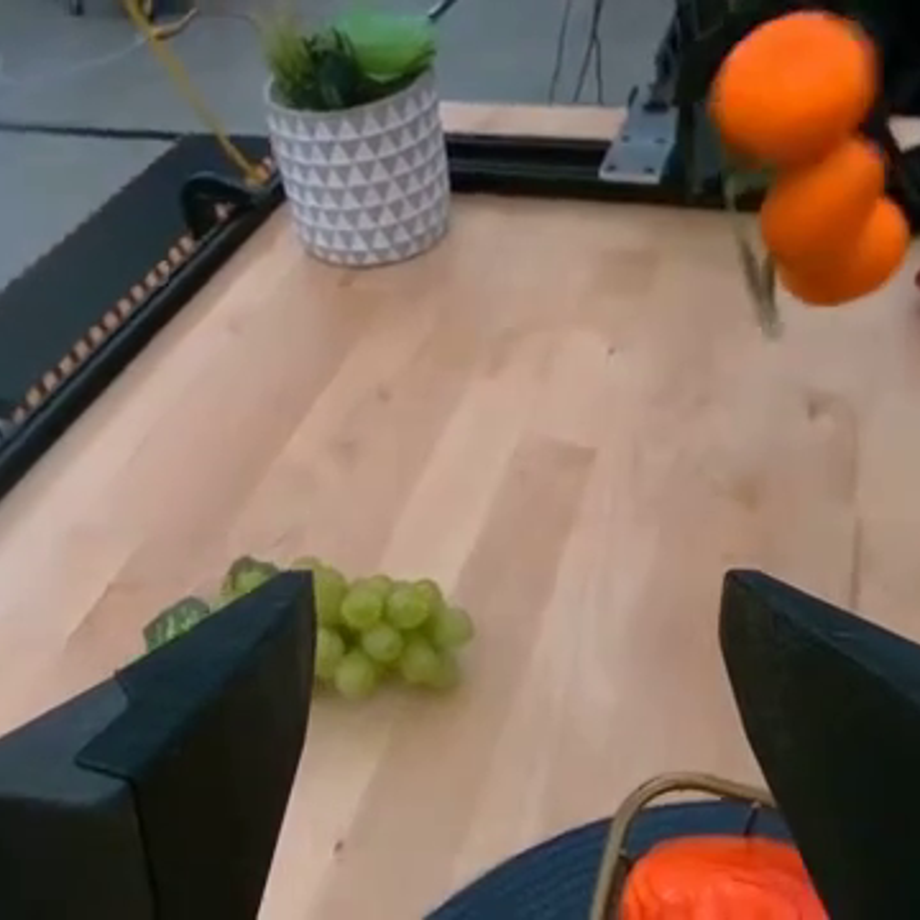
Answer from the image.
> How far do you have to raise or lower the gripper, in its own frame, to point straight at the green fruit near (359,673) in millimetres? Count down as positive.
157
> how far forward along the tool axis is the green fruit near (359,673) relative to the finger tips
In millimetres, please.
219
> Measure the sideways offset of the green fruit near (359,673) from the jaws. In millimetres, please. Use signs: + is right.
-47
